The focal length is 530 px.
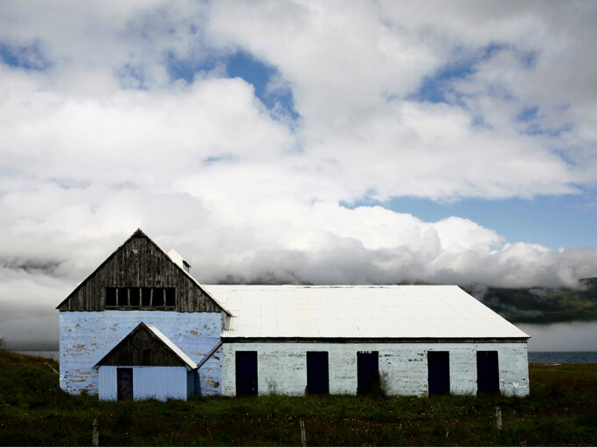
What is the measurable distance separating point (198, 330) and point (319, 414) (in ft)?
31.8

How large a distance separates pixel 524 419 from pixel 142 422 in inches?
612

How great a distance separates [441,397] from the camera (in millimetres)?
29134

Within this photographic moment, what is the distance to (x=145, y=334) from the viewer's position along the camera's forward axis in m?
28.2

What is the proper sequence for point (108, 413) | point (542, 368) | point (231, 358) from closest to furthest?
1. point (108, 413)
2. point (231, 358)
3. point (542, 368)

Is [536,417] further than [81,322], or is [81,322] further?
[81,322]

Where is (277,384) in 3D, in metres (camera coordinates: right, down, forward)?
(-1.19, 9.09, 29.80)

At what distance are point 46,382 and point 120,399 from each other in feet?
18.6

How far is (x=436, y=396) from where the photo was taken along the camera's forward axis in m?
29.5

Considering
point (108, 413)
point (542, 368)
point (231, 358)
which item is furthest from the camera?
point (542, 368)

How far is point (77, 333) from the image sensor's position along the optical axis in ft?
99.0

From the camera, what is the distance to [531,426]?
65.7 ft

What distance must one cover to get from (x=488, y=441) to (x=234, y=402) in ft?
44.4

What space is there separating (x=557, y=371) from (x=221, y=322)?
3658 cm

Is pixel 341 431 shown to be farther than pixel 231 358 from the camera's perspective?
No

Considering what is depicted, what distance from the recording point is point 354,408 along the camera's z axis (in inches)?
1006

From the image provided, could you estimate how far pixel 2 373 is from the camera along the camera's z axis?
98.4 feet

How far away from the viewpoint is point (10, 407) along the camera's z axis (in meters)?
25.0

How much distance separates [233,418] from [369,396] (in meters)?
9.41

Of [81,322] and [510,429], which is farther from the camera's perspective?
[81,322]

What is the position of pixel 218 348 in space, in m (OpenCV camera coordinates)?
(-4.55, 7.18, 30.23)

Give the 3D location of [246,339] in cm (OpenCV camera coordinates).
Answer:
(-294, 661, 3012)

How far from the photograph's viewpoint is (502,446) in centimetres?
1742
